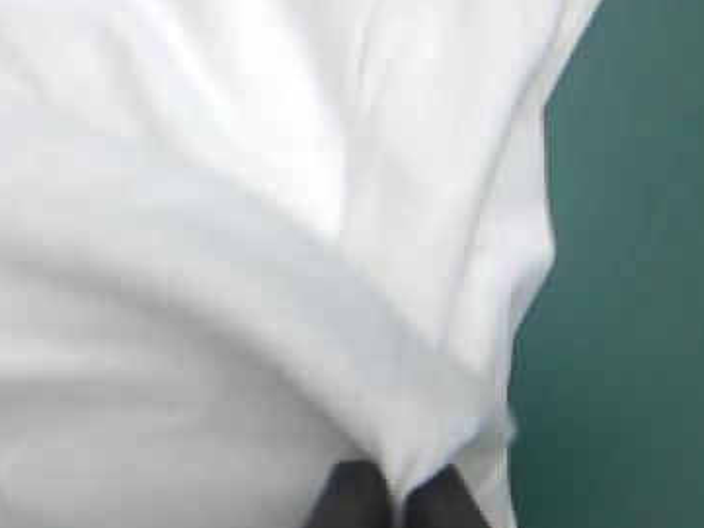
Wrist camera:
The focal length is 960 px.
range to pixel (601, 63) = 25.0 centimeters.
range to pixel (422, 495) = 10.6 centimeters.
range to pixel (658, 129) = 24.6 centimeters.
